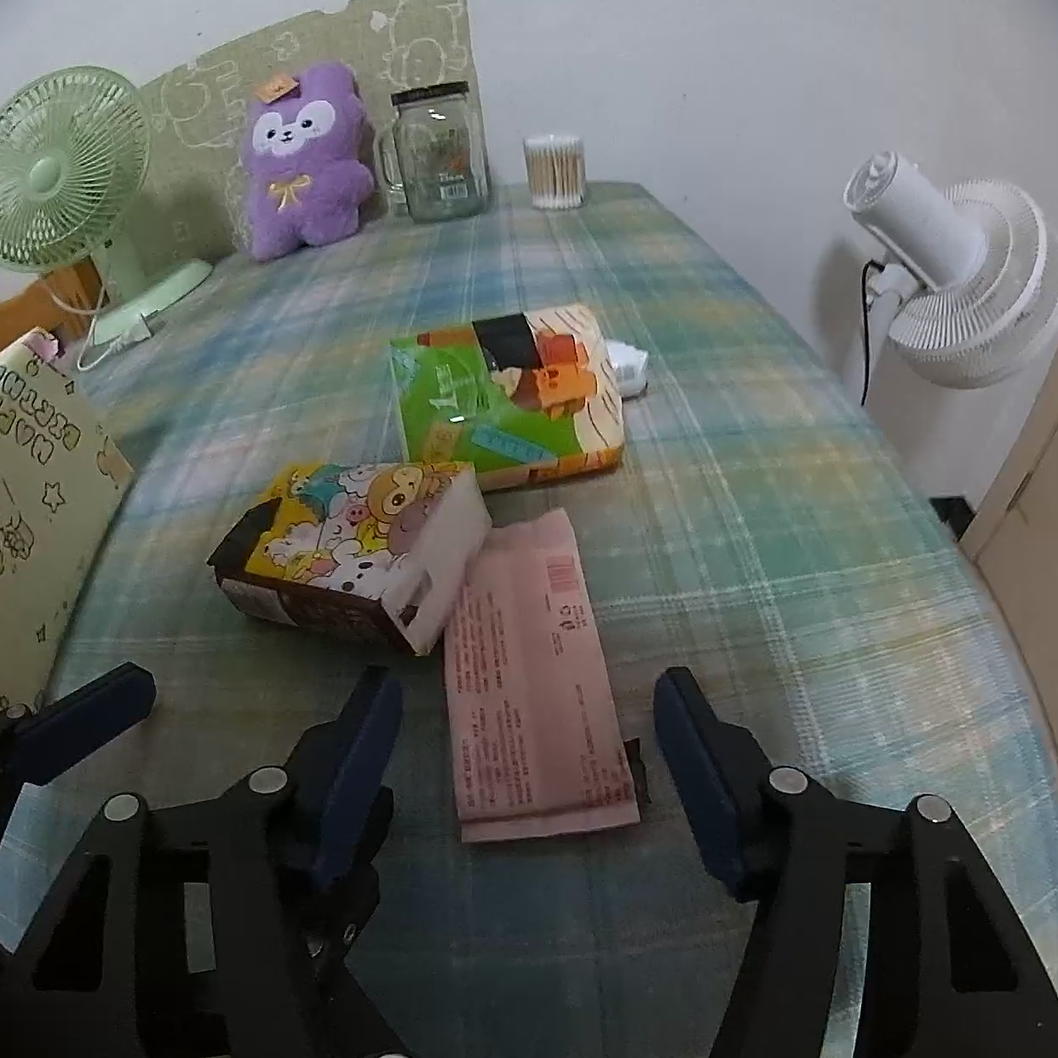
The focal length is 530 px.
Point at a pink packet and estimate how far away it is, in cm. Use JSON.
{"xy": [537, 751], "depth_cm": 11.1}
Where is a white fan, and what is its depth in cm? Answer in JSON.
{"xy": [940, 285], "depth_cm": 38.7}
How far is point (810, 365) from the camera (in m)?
0.213
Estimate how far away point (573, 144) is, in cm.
37.3
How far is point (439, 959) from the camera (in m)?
0.087
